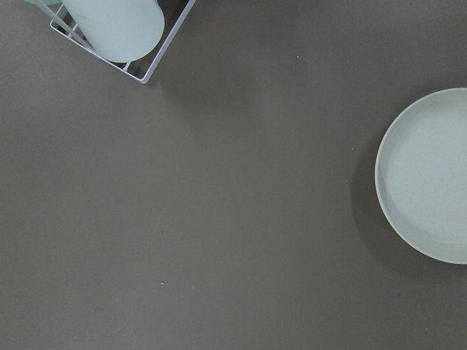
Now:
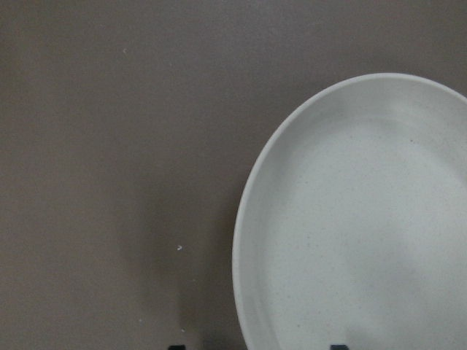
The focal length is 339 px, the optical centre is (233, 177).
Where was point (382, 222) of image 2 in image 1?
[453, 162]
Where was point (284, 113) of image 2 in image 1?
[415, 99]
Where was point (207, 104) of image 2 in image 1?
[378, 90]
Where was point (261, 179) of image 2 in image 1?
[396, 126]
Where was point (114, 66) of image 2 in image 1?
[342, 68]
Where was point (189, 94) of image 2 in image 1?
[371, 84]
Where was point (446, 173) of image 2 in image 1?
out of view
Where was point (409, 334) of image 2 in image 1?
[452, 218]
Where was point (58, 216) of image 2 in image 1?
[309, 125]
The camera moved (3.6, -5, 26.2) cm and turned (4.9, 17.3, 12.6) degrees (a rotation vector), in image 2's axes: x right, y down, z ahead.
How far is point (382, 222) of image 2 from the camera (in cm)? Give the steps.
Match in image 1: (453, 162)
Lens distortion: small
With the camera's turn undone = (453, 162) rotated by (-4.9, -17.3, -12.6) degrees = (324, 160)
Parallax in y = 160 − 222 = -62 px
Pixels from centre = 160 − 177 = -17 px
Depth = (focal length × move down − pixels from centre × move ahead) ÷ parallax = (339 × (-5) − (-17) × 26.2) ÷ (-62) = (-1695 − (-445.4)) ÷ (-62) = -1249.6 ÷ (-62) = 20.2 cm
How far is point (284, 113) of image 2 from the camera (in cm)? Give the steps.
Match in image 1: (415, 99)
Lens distortion: small
With the camera's turn undone = (415, 99) rotated by (-4.9, -17.3, -12.6) degrees = (282, 112)
Parallax in x = 282 − 284 = -2 px, too small to triangulate
Depth by eye ≈ 19.7 cm
